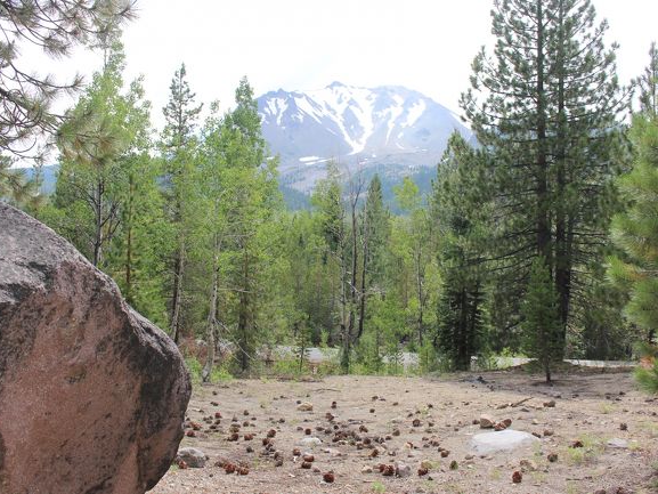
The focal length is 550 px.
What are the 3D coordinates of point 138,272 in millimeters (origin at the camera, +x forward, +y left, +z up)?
(17003, 5859, -773)

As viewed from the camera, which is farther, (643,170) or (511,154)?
(511,154)

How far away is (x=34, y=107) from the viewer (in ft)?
20.8

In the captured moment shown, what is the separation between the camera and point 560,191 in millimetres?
16314

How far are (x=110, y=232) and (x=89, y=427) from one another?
15.0 m

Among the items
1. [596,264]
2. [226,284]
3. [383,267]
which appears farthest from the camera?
[383,267]

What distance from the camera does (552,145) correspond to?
16628mm

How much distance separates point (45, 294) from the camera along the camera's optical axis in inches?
121

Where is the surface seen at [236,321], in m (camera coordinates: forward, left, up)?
(21.71, 3.64, -2.92)

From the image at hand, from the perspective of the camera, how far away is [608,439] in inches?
281

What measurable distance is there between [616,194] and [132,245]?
1436 cm

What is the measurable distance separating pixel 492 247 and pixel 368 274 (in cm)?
1748

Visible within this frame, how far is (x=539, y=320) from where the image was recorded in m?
13.0

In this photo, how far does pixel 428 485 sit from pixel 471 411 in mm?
4196

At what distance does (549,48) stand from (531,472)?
48.3 ft

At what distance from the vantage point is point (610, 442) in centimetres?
701

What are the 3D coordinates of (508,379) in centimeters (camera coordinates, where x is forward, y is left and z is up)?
(1521, -497, -367)

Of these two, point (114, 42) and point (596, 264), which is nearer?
point (114, 42)

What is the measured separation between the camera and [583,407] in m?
9.74

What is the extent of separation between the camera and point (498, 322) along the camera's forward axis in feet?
58.6

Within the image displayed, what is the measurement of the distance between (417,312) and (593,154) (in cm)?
1273

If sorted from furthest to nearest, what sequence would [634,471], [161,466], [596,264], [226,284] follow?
1. [226,284]
2. [596,264]
3. [634,471]
4. [161,466]

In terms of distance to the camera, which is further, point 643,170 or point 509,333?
point 509,333
